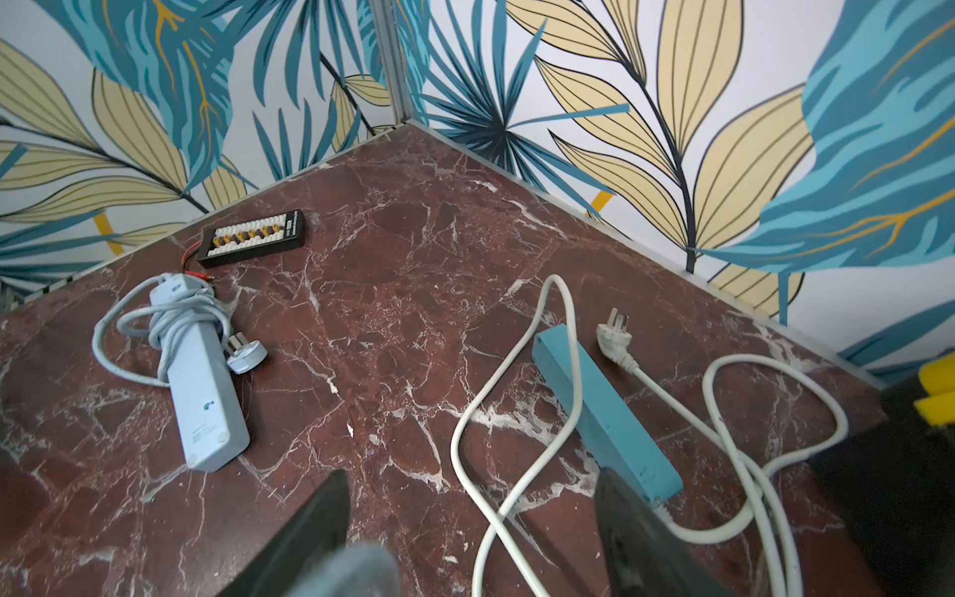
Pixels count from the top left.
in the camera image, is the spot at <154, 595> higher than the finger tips no
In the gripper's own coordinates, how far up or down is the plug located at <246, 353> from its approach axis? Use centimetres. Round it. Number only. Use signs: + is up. -13
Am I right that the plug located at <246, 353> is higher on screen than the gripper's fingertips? yes
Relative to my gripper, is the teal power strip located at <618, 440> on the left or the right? right
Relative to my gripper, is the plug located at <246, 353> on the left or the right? left
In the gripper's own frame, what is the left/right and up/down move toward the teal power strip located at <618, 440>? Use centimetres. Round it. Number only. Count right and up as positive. (12, -13)
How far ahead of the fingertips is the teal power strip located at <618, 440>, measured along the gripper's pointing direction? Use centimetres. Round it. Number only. 13
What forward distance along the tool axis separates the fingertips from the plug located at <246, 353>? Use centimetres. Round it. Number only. 24
